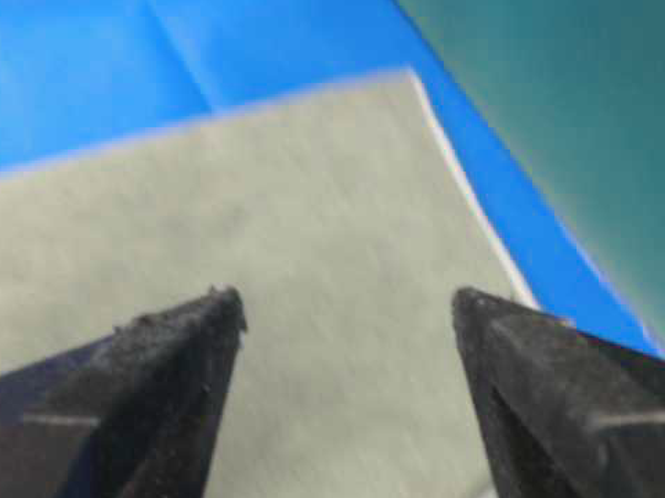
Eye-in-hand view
Q: please estimate depth for the towel near (260, 192)
No need to be exact.
A: In this image, the depth of the towel near (260, 192) is roughly 43 centimeters.
Q: Which is at less depth: the spot at (89, 293) or the spot at (270, 118)?
A: In the depth comparison of the spot at (89, 293) and the spot at (270, 118), the closer one is the spot at (89, 293).
Q: Need the closer of the spot at (50, 238) and the spot at (314, 82) to the camera.
A: Comparing the spot at (50, 238) with the spot at (314, 82), the nearer to the camera is the spot at (50, 238).
Q: How far is the towel near (260, 192) located from the spot at (132, 220)? No need to be exact.
A: Between the towel near (260, 192) and the spot at (132, 220), the distance is 6 centimeters.
Q: What's the z-distance of the spot at (132, 220) from the camera? No need to be exact.
A: Measured from the camera, the spot at (132, 220) is 42 centimeters away.
